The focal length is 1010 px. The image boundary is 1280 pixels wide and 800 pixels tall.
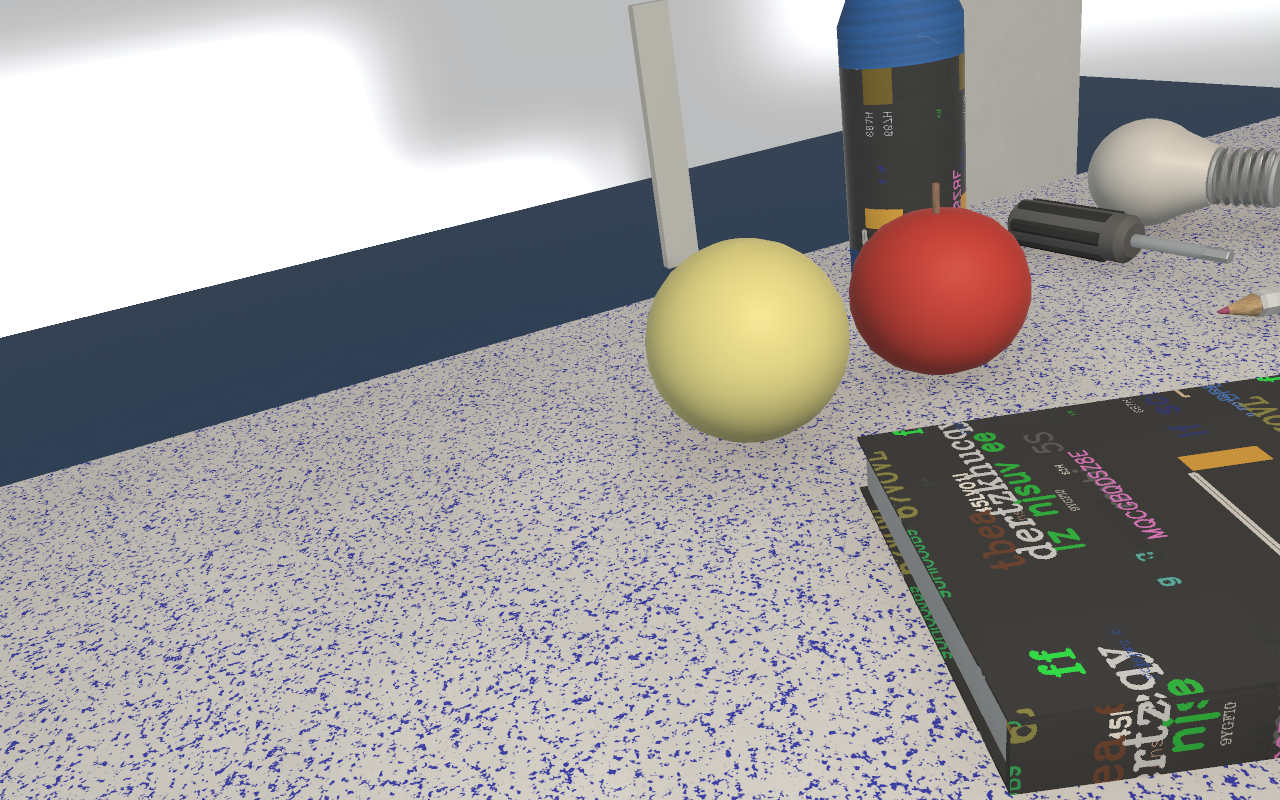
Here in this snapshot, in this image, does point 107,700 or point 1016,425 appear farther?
point 1016,425

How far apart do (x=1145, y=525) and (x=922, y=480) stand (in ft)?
0.178

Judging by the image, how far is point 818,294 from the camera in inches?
12.12

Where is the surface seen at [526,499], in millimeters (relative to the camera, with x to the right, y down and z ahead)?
(-37, 32, 325)

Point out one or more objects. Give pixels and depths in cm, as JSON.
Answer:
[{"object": "screwdriver", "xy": [1095, 233], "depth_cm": 43.6}, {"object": "bulb", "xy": [1177, 172], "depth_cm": 44.9}]

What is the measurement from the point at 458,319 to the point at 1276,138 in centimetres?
303.5

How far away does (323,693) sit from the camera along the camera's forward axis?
0.821 feet

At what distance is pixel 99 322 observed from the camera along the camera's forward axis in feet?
13.411

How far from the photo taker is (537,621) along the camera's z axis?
26.5 cm

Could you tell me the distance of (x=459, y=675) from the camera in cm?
24.9

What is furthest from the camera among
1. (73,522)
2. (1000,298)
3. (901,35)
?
(901,35)

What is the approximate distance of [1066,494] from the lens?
0.251m

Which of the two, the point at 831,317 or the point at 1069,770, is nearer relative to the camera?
the point at 1069,770

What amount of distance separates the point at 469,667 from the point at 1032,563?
0.447 ft

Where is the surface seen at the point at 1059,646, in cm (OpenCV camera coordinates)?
(8.4, 4.9, 20.2)

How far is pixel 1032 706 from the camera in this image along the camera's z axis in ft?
0.617

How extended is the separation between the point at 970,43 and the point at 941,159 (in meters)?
1.363

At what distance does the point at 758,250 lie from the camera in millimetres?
312
